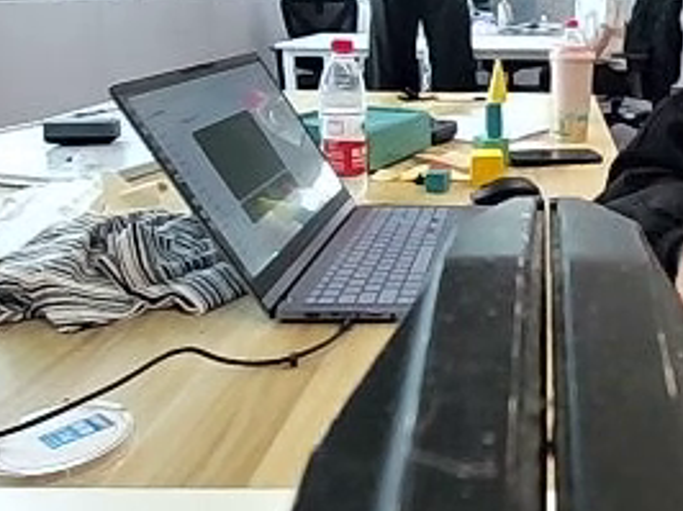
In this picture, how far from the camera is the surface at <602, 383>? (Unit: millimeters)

The camera is 62mm from the surface at <602, 383>.

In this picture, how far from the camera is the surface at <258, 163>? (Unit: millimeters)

The camera is 900mm from the surface at <258, 163>.

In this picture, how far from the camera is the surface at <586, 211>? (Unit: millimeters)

The camera is 86mm from the surface at <586, 211>.

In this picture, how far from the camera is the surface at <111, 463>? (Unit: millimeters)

The camera is 564mm from the surface at <111, 463>.

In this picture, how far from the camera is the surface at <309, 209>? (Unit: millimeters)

The camera is 943mm from the surface at <309, 209>.

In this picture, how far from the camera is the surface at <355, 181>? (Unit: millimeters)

The camera is 1182mm from the surface at <355, 181>.

